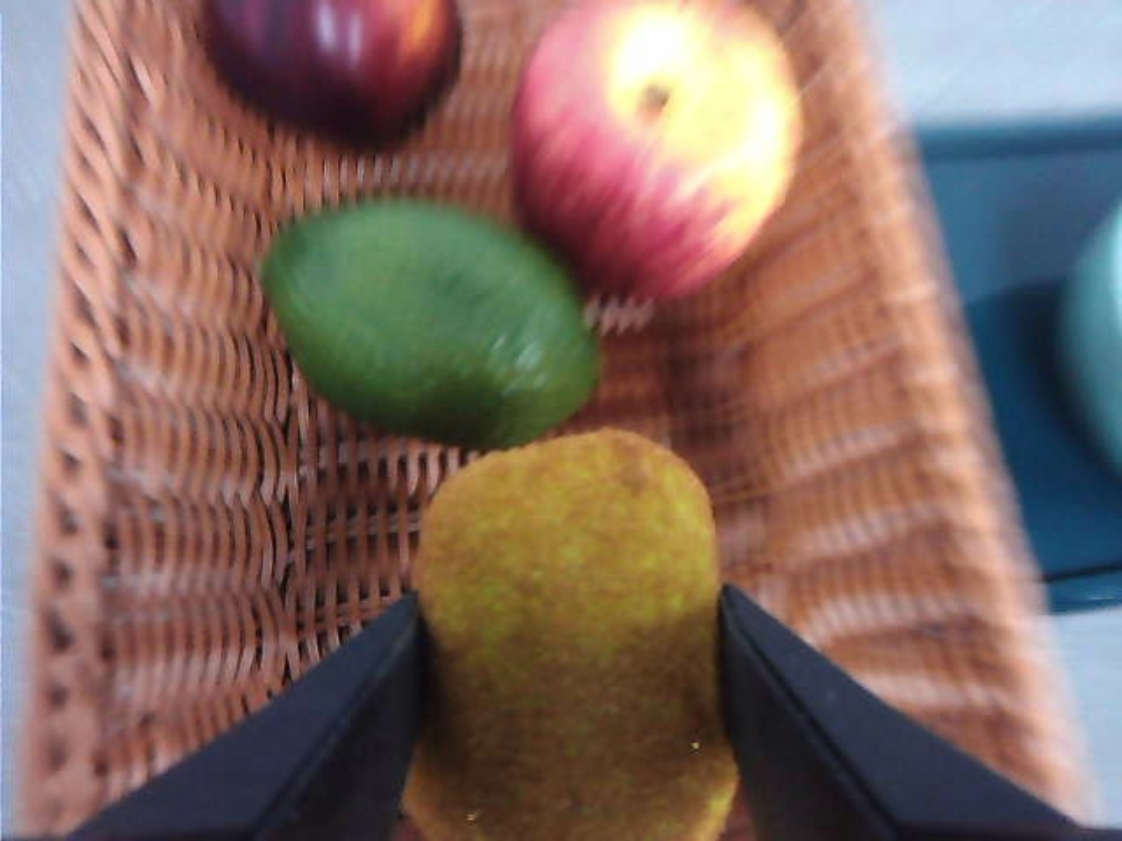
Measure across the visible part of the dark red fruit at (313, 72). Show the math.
Actual span ≈ 6.2 cm
Endpoints: (221, 72), (456, 72)
Span in the image = 456 - 221 = 235 px
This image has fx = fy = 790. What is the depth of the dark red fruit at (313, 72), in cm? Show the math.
Distance from the camera = focal length * actual span / span in the image = 790 * 6.2 / 235 = 20.8 cm
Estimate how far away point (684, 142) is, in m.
0.180
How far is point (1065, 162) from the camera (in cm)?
27.9
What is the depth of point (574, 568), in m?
0.110
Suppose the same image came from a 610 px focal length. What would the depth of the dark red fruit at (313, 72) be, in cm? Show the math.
Distance from the camera = focal length * actual span / span in the image = 610 * 6.2 / 235 = 16.1 cm
